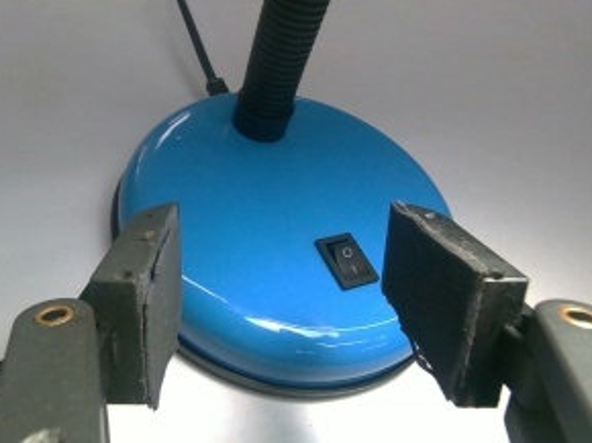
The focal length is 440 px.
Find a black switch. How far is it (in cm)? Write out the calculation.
Location: (352, 268)
Endpoints: (330, 236), (361, 284)
Size in the image = sqrt((361 - 330)**2 + (284 - 236)**2) = 57 px
Real size ~ 2.0 cm
Depth = focal length * real size / size in the image = 440 * 2.0 / 57 = 15.4 cm
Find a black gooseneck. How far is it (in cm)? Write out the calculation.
Location: (278, 21)
Endpoints: (251, 49), (302, 66)
Size in the image = sqrt((302 - 251)**2 + (66 - 49)**2) = 54 px
Real size ~ 2.0 cm
Depth = focal length * real size / size in the image = 440 * 2.0 / 54 = 16.3 cm
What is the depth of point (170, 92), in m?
0.24
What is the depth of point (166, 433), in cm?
13.4
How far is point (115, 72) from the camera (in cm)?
23.9
